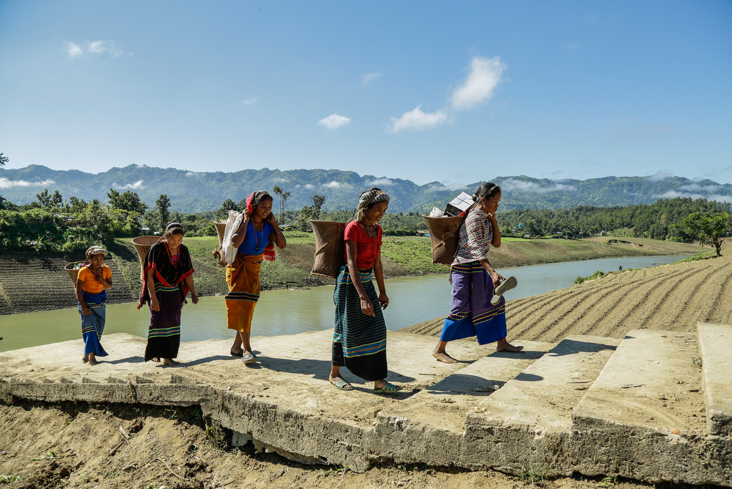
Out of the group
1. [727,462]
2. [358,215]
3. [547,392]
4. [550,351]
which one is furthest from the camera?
[550,351]

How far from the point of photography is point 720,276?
13.4m

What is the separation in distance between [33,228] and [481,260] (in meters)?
29.3

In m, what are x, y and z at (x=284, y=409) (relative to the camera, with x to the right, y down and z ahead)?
(-0.56, 1.14, 3.14)

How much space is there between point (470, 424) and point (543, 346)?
8.16 feet

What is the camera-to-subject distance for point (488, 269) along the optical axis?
4.09 m

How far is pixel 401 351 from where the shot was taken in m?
4.69

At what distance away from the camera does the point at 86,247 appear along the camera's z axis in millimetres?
26344

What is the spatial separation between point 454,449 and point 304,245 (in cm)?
3247

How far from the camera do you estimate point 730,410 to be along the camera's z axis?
6.62 feet

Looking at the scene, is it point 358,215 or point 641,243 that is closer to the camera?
point 358,215

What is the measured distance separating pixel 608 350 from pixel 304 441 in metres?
2.78

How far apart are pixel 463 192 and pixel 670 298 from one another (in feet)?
31.2

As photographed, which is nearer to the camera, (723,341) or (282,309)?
(723,341)

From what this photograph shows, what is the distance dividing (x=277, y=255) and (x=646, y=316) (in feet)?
82.0

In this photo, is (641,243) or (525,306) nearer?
(525,306)

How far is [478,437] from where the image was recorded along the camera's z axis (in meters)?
2.46

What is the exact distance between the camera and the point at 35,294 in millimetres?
20266

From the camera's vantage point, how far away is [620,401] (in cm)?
244

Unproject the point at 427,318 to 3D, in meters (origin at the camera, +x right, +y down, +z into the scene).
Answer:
(2.33, 2.80, 17.28)

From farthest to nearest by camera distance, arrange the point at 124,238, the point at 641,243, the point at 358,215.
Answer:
the point at 641,243 > the point at 124,238 > the point at 358,215

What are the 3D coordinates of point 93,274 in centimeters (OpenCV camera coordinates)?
(-322, 35, 536)

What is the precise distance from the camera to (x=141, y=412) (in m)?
4.16
